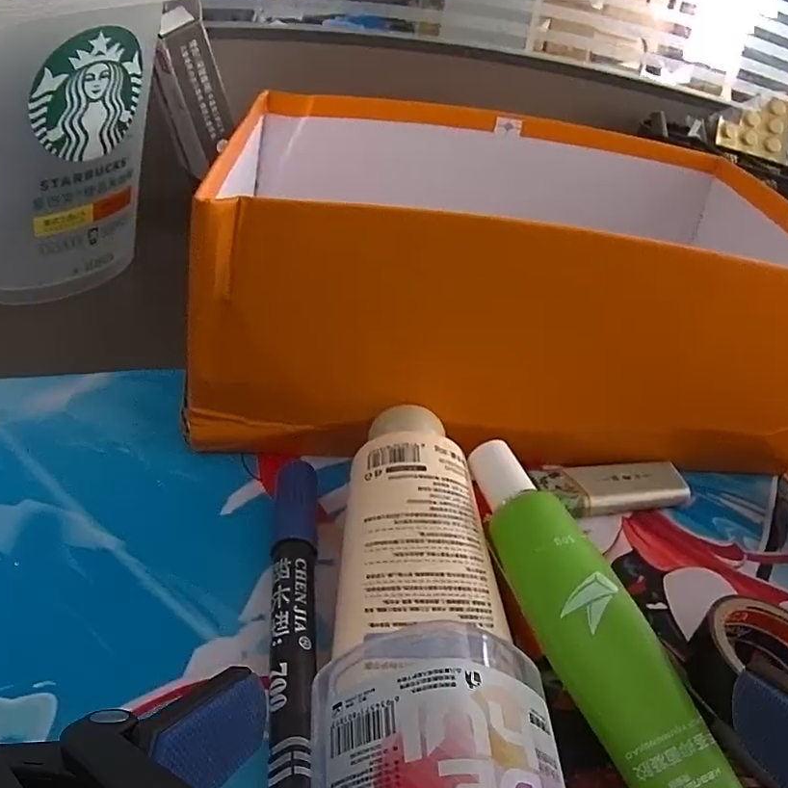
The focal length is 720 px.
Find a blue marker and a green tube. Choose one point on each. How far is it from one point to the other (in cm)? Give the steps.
Blue marker: pixel (289, 604), depth ~ 20.7 cm
Green tube: pixel (607, 643), depth ~ 20.4 cm
Gap across the image ~ 9.5 cm
Depth gap = 20.7 - 20.4 = 0.3 cm
Straight-line distance = sqrt(gap across the image**2 + depth gap**2) = sqrt(9.5**2 + 0.3**2) = 9.5 cm
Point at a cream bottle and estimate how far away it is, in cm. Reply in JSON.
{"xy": [414, 546], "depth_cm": 20.9}
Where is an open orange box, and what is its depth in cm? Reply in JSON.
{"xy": [530, 325], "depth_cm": 24.9}
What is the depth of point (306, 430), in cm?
26.5
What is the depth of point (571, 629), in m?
0.21
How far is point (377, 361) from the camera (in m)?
0.25
